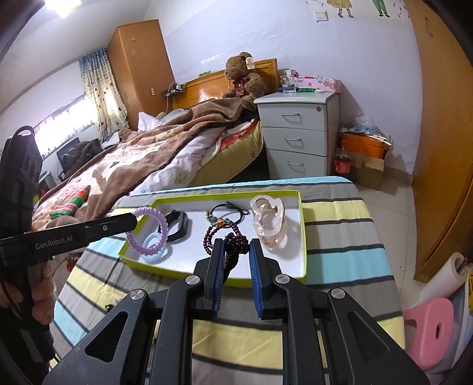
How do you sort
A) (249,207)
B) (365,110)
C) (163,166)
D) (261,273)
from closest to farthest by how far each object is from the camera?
1. (261,273)
2. (249,207)
3. (163,166)
4. (365,110)

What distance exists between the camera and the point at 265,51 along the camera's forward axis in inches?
42.01

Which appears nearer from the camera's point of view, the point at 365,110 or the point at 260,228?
the point at 260,228

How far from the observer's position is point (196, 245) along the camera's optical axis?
0.274m

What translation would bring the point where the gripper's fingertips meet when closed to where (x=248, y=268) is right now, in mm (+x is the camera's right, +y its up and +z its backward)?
(16, -52, -95)

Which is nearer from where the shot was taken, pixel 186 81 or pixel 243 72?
pixel 243 72

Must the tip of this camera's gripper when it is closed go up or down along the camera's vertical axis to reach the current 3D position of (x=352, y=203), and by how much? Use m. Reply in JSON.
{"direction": "up", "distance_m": 0.029}

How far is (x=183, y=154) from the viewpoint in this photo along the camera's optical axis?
0.730 meters

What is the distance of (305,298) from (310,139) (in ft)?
3.049

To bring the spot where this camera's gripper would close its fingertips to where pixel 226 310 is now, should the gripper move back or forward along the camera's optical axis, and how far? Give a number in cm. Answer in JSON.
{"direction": "forward", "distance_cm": 5.5}

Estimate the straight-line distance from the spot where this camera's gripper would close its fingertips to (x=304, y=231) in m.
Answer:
0.116

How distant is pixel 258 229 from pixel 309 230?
8.5 cm

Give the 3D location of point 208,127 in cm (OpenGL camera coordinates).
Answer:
(-13.7, 37.8, -90.3)

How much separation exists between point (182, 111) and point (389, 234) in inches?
80.10

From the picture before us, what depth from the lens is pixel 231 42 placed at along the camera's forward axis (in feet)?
3.842

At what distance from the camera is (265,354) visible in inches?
5.21

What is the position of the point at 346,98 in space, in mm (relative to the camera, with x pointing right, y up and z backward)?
(741, 669, -916)

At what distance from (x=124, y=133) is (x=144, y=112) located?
0.500m

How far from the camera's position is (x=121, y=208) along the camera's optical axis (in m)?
0.432

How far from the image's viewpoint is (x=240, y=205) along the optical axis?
0.314 meters

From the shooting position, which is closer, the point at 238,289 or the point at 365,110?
the point at 238,289

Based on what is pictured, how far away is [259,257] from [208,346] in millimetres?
147

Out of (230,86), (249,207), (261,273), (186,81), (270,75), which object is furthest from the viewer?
(186,81)

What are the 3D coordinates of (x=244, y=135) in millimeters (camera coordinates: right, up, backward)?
(53, 353, -979)

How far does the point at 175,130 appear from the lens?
1098 millimetres

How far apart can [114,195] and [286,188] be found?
24.59 inches

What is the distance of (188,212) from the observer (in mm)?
343
